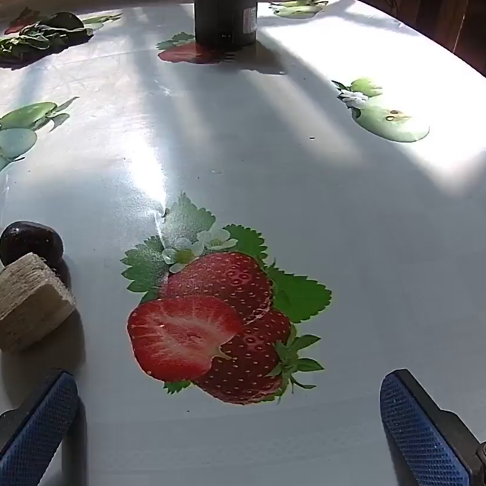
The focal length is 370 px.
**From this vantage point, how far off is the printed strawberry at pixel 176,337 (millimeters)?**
Approx. 123 mm.

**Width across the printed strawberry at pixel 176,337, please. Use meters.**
Approx. 0.039 m.

